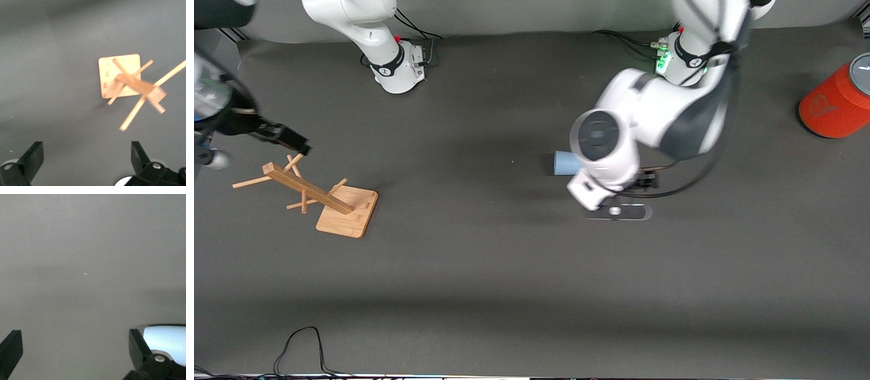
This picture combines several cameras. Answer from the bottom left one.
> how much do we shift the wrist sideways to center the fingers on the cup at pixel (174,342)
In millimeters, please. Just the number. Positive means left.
-185
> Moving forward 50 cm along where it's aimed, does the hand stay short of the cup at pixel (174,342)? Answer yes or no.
no
